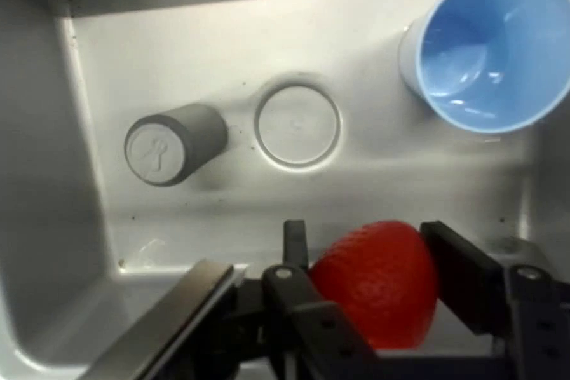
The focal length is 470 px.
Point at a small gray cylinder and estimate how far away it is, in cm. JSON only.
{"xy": [177, 145], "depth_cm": 17.5}
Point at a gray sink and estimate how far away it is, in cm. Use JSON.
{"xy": [31, 158], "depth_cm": 19.9}
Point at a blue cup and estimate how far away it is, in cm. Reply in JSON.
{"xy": [494, 56], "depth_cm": 19.5}
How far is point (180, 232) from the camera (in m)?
0.246
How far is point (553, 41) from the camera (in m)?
0.151
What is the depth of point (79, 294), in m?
0.223
